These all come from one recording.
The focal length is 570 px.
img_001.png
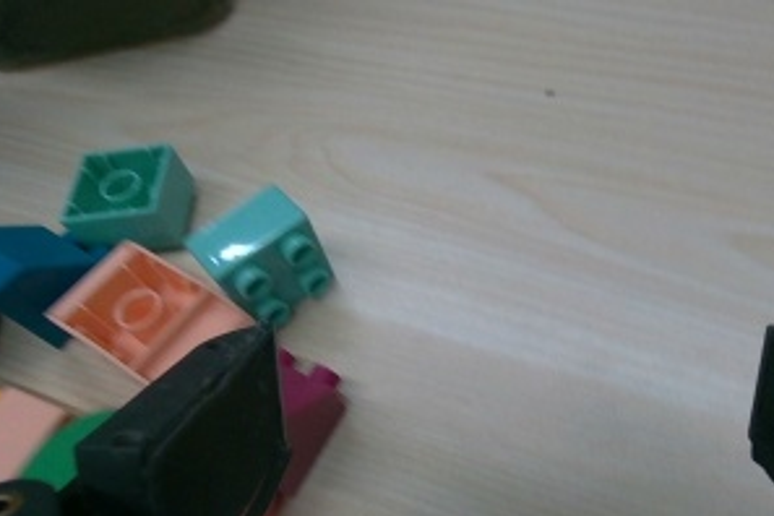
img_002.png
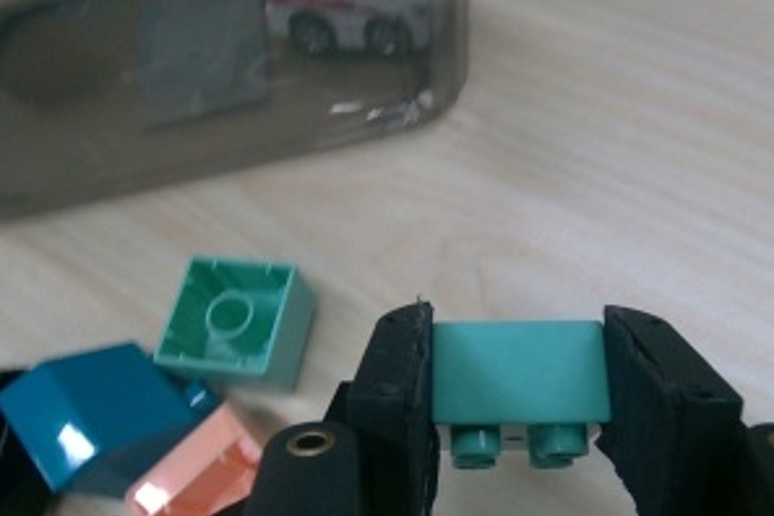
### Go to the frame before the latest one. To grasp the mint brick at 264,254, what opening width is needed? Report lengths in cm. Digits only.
3.0

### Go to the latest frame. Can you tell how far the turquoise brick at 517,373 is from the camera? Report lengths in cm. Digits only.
9.4

